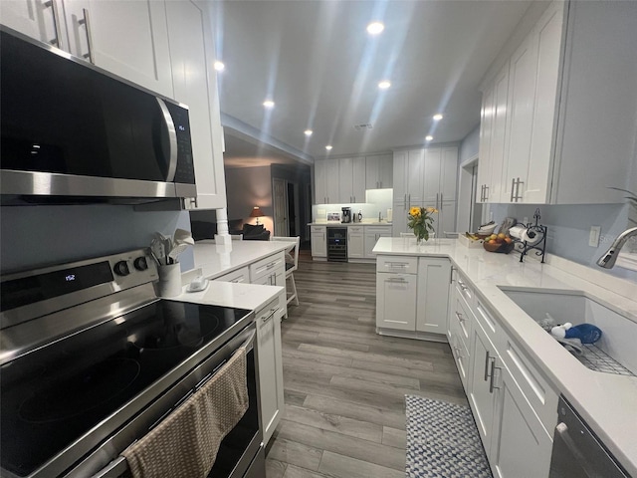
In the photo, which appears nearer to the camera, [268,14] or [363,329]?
[268,14]

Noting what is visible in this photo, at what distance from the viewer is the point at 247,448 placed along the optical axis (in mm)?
1130

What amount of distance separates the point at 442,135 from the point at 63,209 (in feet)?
17.1

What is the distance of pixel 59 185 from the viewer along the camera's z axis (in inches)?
28.4

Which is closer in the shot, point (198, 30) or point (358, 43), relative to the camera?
point (198, 30)

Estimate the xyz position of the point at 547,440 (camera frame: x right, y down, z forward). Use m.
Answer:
(0.70, 0.61, 0.79)

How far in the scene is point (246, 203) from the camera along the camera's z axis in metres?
7.47

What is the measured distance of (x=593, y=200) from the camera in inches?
54.7

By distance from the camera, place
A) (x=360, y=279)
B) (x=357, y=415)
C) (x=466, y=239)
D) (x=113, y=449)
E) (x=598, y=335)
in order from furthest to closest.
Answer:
(x=360, y=279) → (x=466, y=239) → (x=357, y=415) → (x=598, y=335) → (x=113, y=449)

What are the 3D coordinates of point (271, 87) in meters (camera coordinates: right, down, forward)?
(-0.48, -1.53, 2.62)

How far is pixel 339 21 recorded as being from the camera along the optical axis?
1.71 meters

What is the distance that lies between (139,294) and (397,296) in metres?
2.15

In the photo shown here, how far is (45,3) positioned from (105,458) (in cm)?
129

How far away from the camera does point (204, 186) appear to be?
1.51 metres

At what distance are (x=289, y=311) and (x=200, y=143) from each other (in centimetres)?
242

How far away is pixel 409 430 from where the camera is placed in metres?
1.60

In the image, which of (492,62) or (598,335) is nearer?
(598,335)

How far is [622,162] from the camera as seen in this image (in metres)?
1.34

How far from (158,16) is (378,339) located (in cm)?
286

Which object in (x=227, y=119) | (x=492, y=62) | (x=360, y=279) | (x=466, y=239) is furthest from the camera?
(x=360, y=279)

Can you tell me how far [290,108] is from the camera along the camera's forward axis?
3217 mm

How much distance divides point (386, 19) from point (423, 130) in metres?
2.99

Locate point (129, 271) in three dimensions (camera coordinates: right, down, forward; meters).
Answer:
(-0.88, 0.15, 1.21)
